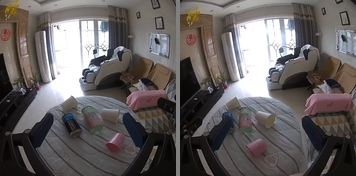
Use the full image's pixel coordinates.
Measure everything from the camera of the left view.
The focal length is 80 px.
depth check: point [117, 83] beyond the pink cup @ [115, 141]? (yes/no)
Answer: yes
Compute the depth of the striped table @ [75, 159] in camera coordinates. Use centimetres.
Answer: 23.6 centimetres
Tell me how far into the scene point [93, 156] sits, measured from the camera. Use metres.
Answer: 0.251 metres
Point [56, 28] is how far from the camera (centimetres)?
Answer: 259.7 centimetres
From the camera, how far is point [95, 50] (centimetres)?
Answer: 213.6 centimetres
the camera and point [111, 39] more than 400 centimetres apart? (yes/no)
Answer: no
